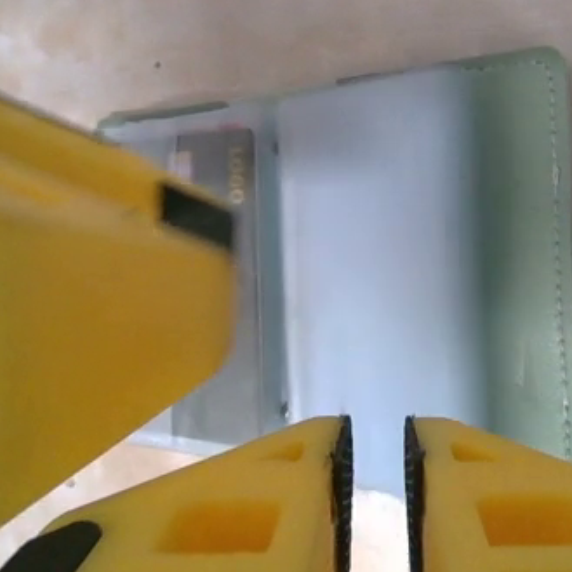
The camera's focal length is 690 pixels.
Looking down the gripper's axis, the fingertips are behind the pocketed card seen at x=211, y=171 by 11 cm.
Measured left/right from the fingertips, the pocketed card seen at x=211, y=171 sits 5 cm to the left.
